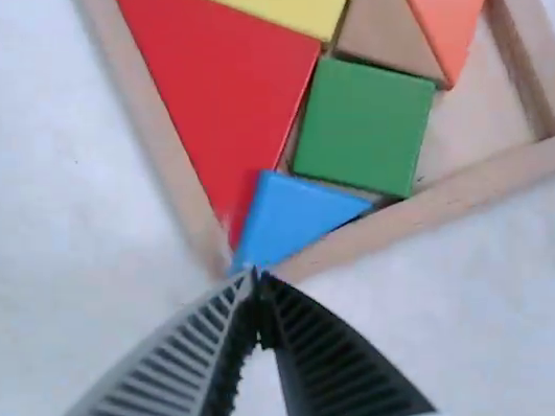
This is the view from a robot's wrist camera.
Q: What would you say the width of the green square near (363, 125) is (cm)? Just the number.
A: 3.5
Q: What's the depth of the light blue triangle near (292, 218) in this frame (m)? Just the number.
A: 0.140
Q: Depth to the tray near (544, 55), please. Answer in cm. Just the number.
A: 13.7
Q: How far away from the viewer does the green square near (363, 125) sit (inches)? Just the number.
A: 5.4
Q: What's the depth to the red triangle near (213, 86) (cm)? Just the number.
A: 13.9
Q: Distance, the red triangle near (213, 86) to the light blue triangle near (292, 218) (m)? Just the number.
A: 0.045
